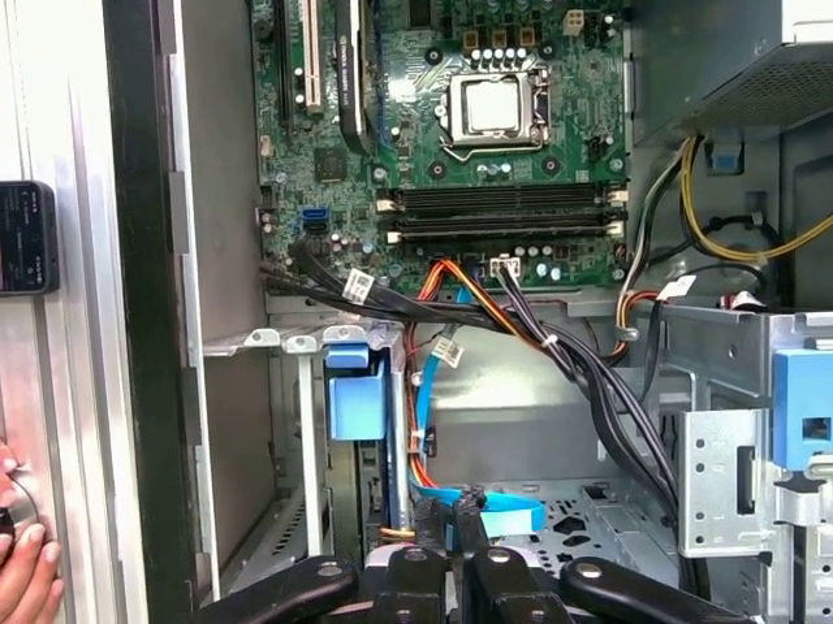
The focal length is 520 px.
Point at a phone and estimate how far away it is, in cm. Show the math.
Position in the image: (30, 272)
Endpoints: (29, 181), (29, 294)
Apparent span = 294 - 181 = 113 px
True span: about 7.9 cm
Depth = focal length * true span / apparent span = 520 * 7.9 / 113 = 36.4 cm
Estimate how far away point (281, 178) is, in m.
0.342
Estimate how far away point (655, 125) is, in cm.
31.5
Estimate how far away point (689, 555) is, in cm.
20.7
